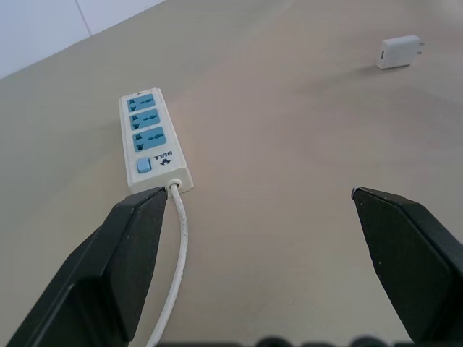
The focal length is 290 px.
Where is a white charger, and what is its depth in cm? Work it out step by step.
Location: (399, 50)
Endpoints: (397, 37), (402, 66)
Size in pixels = sqrt((402 - 397)**2 + (66 - 37)**2) = 29 px
Real size ~ 4.3 cm
Distance = focal length * real size / size in pixels = 290 * 4.3 / 29 = 43.0 cm
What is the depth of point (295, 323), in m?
0.203
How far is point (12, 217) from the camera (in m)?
0.303
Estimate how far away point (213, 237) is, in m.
0.258
